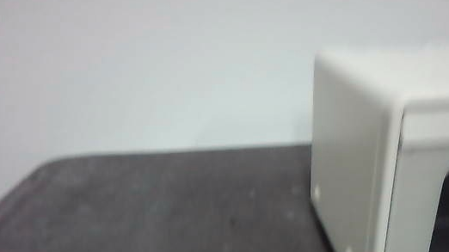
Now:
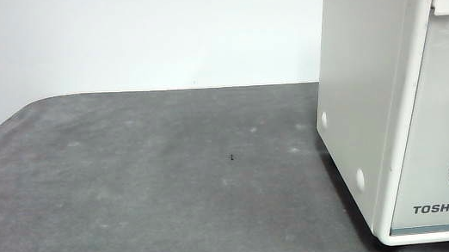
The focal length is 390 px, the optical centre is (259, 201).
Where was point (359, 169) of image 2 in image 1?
[348, 247]
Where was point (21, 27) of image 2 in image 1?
[37, 96]
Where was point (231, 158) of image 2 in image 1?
[232, 224]
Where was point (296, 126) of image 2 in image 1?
[291, 189]
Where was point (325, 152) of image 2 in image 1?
[319, 220]
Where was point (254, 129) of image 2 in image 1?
[253, 193]
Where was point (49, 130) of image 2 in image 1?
[61, 193]
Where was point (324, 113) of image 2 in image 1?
[317, 188]
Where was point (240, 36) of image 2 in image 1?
[240, 104]
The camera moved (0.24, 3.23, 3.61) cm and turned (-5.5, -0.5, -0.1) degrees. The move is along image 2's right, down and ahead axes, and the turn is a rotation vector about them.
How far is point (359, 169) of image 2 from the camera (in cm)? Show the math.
Same point in image 1: (348, 247)
Lens distortion: small
Corrected for the turn = (348, 247) rotated by (5.5, 0.5, 0.1) degrees = (351, 210)
Parallax in y = 210 - 169 = 41 px
Pixels from centre = 210 - 201 = 9 px
Depth = (focal length * move down - pixels from centre * move ahead) / parallax = (390 * 3.23 - 9 * 3.61) / 41 = (1259.7 - 32.49) / 41 = 1227.21 / 41 = 29.9 cm
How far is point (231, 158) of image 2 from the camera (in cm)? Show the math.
Same point in image 1: (232, 224)
Lens distortion: small
Corrected for the turn = (232, 224) rotated by (5.5, 0.5, 0.1) degrees = (235, 186)
Parallax in y = 186 - 158 = 28 px
Pixels from centre = 186 - 201 = -15 px
Depth = (focal length * move down - pixels from centre * move ahead) / parallax = (390 * 3.23 - (-15) * 3.61) / 28 = (1259.7 - (-54.15)) / 28 = 1313.85 / 28 = 46.9 cm
